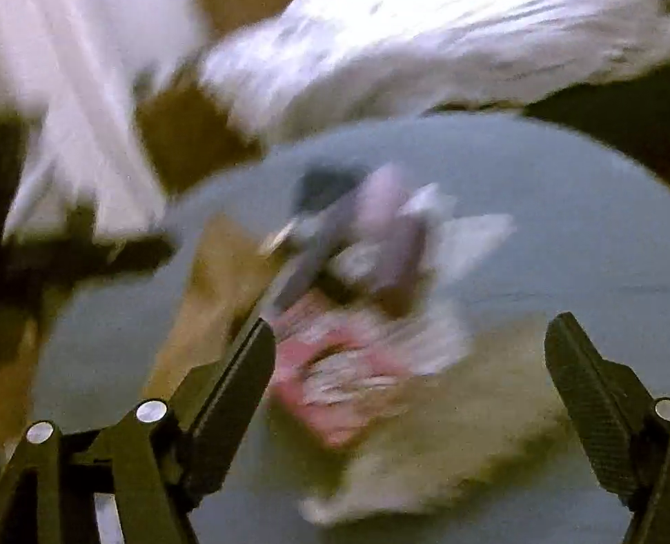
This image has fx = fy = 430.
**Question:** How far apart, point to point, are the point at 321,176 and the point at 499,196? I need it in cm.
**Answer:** 14.1 cm

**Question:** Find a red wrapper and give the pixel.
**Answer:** 334,379

